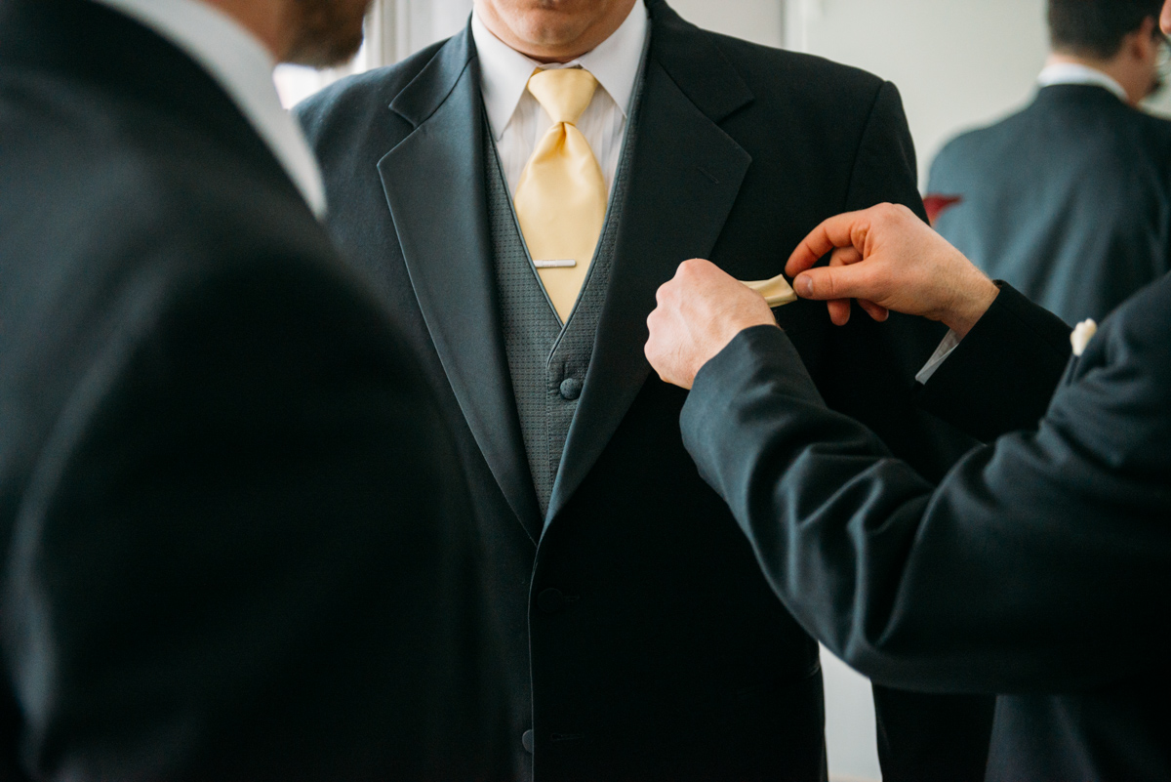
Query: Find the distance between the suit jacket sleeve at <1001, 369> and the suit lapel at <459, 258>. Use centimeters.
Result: 43.8 cm.
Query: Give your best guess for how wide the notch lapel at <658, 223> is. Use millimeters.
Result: 80 mm.
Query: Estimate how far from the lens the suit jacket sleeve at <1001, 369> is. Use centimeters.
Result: 109.6 cm.
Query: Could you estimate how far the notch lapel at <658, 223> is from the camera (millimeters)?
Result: 1119 mm.
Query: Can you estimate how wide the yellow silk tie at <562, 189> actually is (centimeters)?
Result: 7.1 cm.
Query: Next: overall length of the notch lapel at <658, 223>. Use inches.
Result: 16.2 in.
